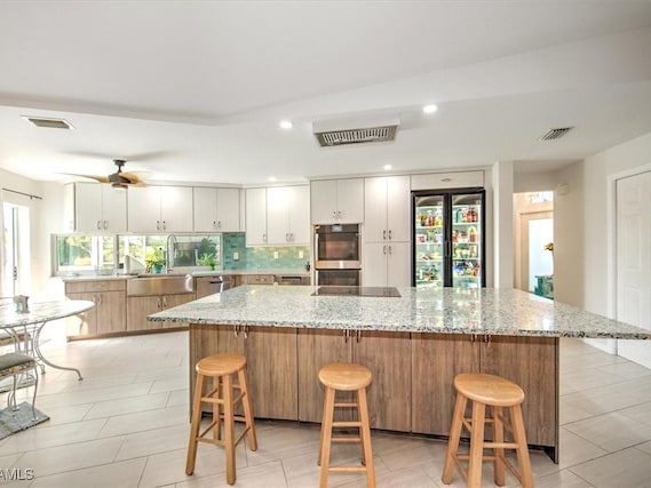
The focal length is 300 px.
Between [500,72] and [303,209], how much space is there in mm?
3271

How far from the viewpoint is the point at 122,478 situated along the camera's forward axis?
163cm

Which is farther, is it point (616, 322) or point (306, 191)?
point (306, 191)

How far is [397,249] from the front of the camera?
4155 mm

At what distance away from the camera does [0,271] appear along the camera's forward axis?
333 cm

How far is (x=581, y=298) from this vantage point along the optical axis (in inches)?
158

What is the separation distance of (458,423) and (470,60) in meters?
2.16

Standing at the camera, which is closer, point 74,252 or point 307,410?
point 307,410

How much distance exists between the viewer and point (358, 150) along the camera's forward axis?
319 centimetres

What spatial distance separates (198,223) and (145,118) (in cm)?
258

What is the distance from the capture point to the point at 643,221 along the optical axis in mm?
3088

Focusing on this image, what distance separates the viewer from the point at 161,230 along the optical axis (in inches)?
181

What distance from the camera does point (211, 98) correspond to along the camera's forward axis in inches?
87.6

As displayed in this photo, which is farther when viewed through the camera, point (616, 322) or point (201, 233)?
point (201, 233)

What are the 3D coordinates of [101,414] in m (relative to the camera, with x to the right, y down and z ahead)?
(-1.73, 1.31, 2.26)

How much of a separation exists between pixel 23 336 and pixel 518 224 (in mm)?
8640

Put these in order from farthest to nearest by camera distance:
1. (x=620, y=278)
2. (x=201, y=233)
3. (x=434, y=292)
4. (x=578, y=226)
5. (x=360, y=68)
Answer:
(x=201, y=233), (x=578, y=226), (x=620, y=278), (x=434, y=292), (x=360, y=68)

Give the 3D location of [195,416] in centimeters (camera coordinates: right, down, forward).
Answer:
(-73, 96, 164)

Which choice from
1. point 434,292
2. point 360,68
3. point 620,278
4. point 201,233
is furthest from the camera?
point 201,233

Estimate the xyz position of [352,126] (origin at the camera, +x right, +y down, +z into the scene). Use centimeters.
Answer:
(22, -94, 237)

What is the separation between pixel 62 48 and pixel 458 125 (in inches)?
108

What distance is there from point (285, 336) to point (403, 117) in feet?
6.24

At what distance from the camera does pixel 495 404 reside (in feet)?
4.42
